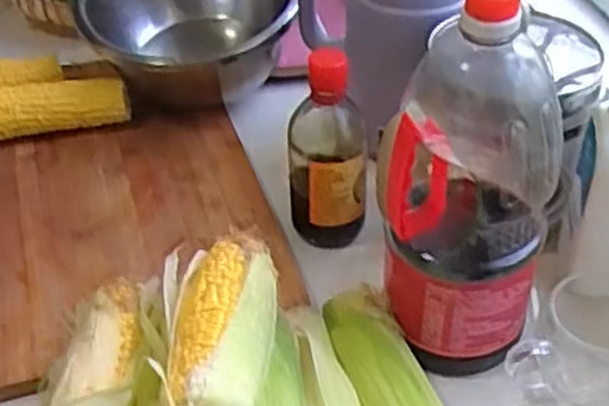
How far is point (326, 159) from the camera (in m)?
0.67
